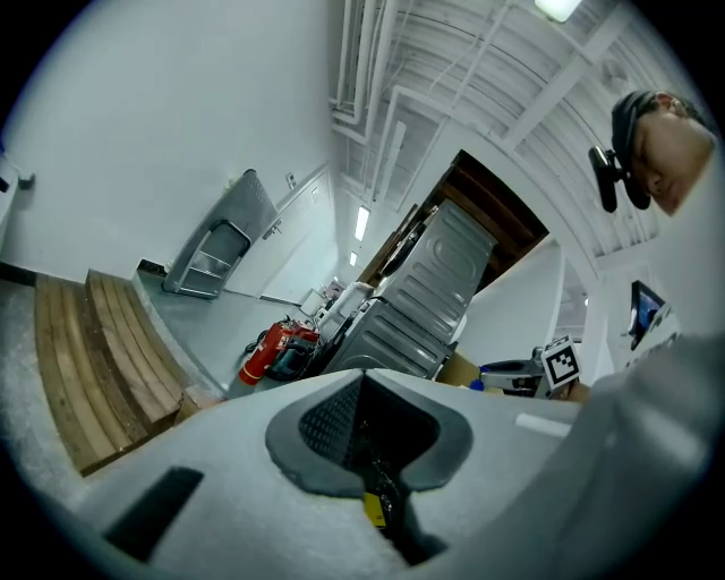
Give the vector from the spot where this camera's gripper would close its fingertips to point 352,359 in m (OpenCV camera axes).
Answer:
(-0.058, 0.303, 0.690)

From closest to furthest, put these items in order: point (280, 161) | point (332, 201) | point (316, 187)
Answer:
1. point (280, 161)
2. point (316, 187)
3. point (332, 201)

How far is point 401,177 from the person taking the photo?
203.1 cm

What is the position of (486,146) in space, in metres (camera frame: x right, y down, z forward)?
(1.005, -1.148, 0.973)

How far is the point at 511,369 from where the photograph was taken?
0.26m

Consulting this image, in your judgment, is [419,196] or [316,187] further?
[316,187]

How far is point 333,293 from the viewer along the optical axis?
5.10 meters

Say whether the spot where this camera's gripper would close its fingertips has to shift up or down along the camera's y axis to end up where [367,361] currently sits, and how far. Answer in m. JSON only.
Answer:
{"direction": "down", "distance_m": 0.317}

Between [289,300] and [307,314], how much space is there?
94.2 cm

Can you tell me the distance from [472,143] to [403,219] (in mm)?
1585

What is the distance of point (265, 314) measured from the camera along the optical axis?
2.26 m

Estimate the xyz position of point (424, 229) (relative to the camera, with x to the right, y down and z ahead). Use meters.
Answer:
(0.378, -0.360, 0.997)

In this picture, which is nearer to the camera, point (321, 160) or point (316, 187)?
point (321, 160)

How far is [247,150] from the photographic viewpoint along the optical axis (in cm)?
97.3

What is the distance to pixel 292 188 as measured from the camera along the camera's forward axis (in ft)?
5.85

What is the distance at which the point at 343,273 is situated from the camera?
5.21 m

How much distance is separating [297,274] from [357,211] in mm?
1823

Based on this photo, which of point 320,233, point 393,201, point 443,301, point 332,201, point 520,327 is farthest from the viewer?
point 320,233

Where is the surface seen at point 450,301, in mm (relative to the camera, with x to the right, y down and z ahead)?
(490, 83, 899)

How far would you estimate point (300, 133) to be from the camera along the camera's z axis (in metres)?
1.28

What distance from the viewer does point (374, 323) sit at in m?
0.84

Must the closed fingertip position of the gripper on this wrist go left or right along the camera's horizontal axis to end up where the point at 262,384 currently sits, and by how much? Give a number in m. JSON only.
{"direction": "left", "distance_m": 0.657}

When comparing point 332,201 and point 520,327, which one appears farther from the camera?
point 332,201

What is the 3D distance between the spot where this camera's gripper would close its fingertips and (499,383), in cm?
31.1

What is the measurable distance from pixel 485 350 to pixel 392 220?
2438 millimetres

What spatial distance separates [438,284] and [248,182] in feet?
4.95

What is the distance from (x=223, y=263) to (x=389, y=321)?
4.846ft
